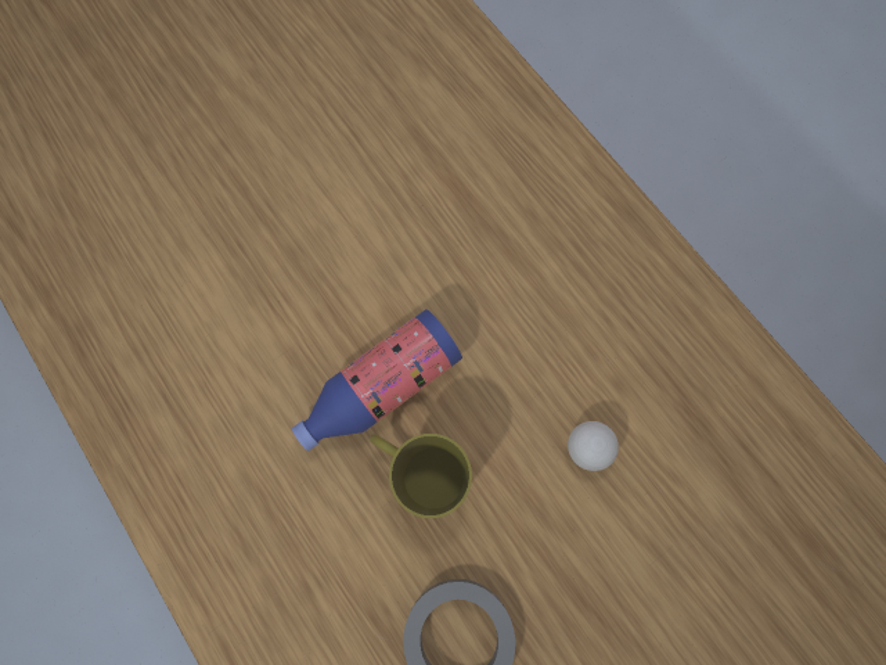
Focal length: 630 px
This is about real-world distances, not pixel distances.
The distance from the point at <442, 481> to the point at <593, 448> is 161 mm.
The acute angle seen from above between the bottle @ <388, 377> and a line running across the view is 37°.
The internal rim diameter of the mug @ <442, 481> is 72 mm.
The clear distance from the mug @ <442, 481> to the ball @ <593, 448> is 107 mm.
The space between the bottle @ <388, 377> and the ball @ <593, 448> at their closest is 137 mm.
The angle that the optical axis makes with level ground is 75°.
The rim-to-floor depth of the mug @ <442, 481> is 88 mm.
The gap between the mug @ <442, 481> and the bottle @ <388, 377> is 13 mm.
